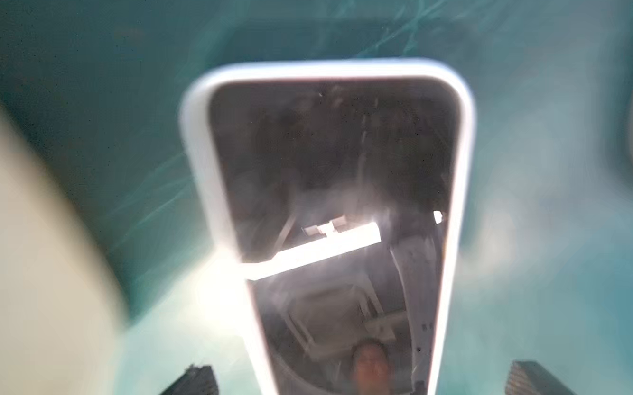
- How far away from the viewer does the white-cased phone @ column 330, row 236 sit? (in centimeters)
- ~11.4 cm.
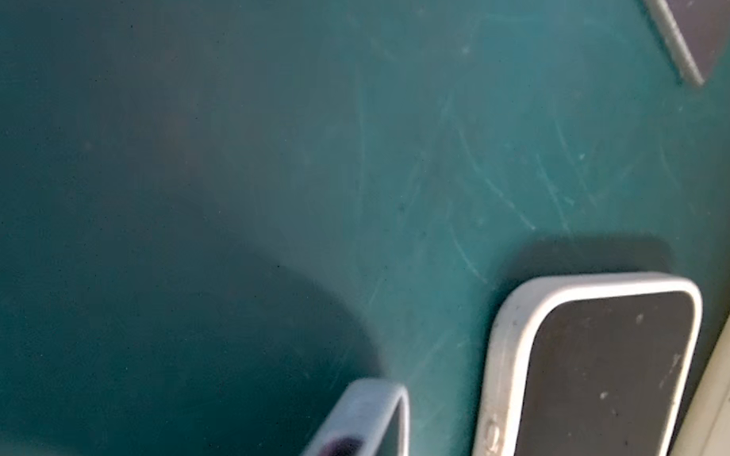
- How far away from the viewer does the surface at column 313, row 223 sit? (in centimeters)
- ~9.9 cm.
